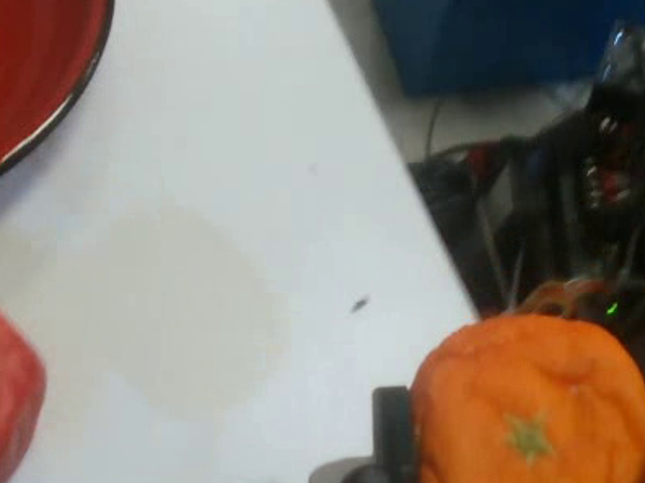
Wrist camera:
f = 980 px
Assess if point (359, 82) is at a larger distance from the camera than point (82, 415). yes
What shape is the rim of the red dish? The visible part of the rim is curved, as if it were round.
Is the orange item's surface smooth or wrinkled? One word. Wrinkled
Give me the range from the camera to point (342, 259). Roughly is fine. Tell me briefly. Point (342, 259) sits about 16 inches away.
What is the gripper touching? The gripper appears to be touching a wrinkled orange object that looks like a toy fruit.
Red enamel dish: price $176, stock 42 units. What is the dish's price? The dish's price is $176.
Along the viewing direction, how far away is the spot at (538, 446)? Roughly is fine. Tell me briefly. I'd say 6 inches.
